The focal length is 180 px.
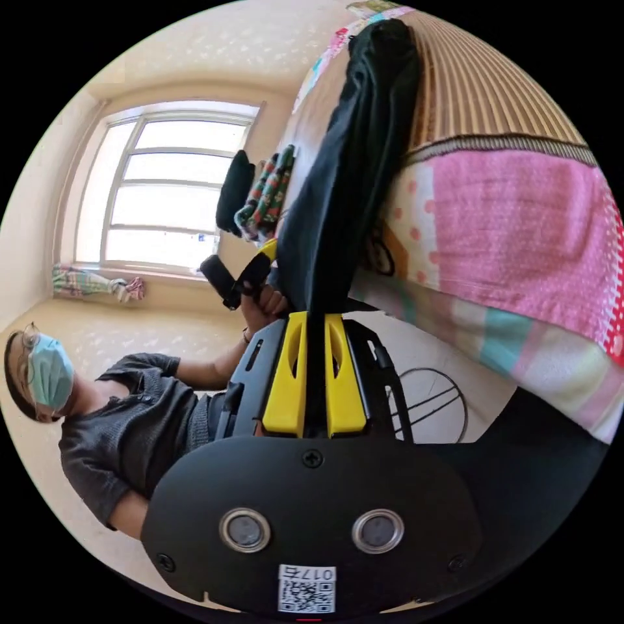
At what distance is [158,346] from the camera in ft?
3.752

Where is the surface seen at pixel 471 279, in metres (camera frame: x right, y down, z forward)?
(0.107, -0.027, 0.094)

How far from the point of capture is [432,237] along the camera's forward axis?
110 millimetres

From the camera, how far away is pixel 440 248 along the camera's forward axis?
108 millimetres

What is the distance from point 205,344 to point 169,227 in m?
1.375

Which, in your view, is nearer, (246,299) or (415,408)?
(246,299)

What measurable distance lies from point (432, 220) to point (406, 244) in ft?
0.116

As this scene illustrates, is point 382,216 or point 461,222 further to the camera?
point 382,216

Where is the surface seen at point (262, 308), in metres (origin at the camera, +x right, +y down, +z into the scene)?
(-0.096, -0.019, 0.338)

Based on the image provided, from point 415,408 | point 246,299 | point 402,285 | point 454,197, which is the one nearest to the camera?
point 454,197

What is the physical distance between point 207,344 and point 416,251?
1.618 meters

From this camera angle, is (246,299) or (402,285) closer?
(402,285)

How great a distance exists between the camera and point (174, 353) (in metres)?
1.143

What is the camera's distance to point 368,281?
0.227 meters

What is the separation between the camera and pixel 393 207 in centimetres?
13.3

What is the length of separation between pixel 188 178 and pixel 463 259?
2409mm

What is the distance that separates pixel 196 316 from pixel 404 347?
1956mm

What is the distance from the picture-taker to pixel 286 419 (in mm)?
60

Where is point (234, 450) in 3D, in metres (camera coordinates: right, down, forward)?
(-0.024, 0.041, 0.045)

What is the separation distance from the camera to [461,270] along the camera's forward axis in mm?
100

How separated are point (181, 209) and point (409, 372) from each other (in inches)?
98.50

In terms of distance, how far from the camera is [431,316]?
0.158 m

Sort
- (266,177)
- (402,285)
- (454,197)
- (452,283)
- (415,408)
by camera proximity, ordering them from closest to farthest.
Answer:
(454,197) → (452,283) → (402,285) → (266,177) → (415,408)
